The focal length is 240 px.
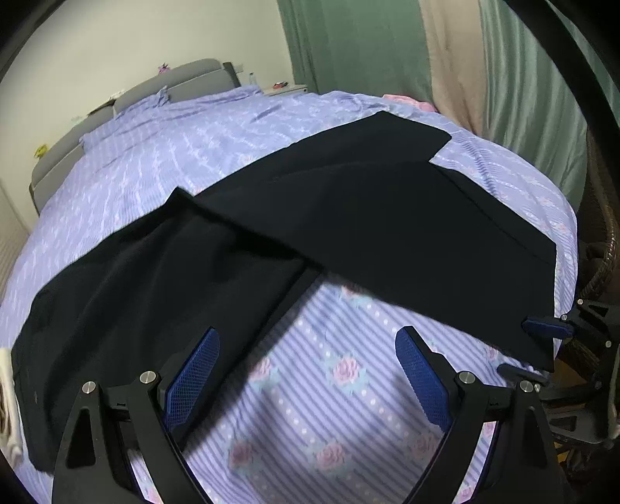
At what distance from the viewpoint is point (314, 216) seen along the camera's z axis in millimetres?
225

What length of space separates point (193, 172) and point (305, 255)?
0.324m

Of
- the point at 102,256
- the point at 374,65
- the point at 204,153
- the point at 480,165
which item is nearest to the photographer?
the point at 102,256

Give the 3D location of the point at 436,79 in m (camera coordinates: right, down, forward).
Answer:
(0.688, -0.981, 0.837)

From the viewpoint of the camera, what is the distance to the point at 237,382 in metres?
0.159

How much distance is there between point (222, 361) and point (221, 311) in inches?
1.70

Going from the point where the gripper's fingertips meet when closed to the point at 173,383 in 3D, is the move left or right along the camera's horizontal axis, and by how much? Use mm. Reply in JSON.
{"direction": "left", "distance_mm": 46}

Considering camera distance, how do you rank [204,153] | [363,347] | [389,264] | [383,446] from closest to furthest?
1. [383,446]
2. [363,347]
3. [389,264]
4. [204,153]

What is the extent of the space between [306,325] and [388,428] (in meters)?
0.102

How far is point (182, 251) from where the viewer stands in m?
0.232

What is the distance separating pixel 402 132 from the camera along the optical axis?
0.386m

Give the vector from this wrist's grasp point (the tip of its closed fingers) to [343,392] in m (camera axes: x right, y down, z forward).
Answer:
(0.026, 0.055, 0.017)

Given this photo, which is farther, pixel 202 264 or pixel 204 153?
pixel 204 153

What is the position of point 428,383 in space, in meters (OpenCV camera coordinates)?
(0.046, 0.045, 0.073)

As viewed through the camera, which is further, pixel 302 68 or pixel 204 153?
pixel 302 68

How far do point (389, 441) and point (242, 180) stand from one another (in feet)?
1.102

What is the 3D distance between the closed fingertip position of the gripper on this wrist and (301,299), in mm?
68

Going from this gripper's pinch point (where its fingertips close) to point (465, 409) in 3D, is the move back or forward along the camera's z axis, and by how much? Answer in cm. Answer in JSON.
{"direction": "back", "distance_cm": 7.9}

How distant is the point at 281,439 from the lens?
0.131m

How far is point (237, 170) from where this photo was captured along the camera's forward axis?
13.29 inches

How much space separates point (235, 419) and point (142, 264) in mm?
192

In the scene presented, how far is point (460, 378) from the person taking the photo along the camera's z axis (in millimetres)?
66

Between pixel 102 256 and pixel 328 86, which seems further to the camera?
pixel 328 86

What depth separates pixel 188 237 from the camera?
0.245 metres

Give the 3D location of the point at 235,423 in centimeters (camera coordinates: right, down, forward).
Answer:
(-5.2, 11.6, 13.9)

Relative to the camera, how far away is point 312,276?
0.197 metres

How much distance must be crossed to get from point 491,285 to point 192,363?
0.233 metres
